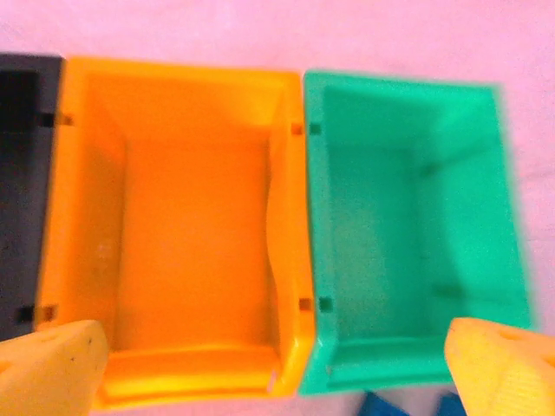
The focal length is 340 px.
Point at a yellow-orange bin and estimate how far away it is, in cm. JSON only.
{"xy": [192, 235], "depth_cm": 23.3}
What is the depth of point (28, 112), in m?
0.201
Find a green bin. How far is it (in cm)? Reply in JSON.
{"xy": [408, 235], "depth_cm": 25.8}
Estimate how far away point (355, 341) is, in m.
0.225
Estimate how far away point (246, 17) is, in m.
0.275
